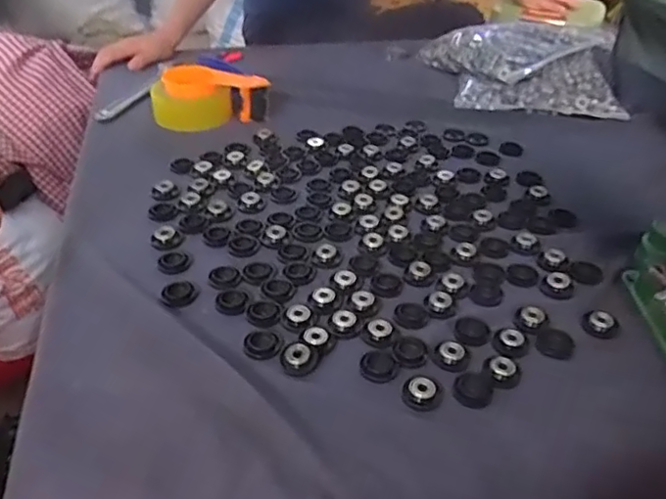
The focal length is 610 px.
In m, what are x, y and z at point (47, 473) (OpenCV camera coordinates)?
(-0.205, 0.160, 0.439)

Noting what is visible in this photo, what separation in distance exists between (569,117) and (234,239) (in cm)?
58.3

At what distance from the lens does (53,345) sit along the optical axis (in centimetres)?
53.1

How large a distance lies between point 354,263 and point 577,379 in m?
0.24

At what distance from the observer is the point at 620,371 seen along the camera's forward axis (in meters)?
0.54

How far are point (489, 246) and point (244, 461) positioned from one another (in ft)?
1.21

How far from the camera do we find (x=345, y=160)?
81.9cm

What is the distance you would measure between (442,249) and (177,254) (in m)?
0.29

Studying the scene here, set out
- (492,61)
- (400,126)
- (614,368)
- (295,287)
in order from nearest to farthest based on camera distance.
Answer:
(614,368) → (295,287) → (400,126) → (492,61)

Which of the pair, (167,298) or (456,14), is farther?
(456,14)

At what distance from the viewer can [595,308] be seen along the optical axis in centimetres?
59.7

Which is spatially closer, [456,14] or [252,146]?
[252,146]

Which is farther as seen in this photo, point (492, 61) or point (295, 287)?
point (492, 61)

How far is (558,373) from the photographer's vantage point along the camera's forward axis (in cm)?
53.4

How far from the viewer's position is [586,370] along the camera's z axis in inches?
21.19

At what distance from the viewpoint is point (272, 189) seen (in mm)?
757

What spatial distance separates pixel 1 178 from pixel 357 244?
0.66m

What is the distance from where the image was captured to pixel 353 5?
62.23 inches

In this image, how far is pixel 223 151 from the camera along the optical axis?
0.83m

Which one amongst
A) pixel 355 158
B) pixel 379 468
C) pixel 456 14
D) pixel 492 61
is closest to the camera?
pixel 379 468

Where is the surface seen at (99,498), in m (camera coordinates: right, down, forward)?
(-0.161, 0.172, 0.422)

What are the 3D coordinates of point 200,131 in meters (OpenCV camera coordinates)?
(-0.193, -0.172, 0.892)

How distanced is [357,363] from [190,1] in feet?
2.94
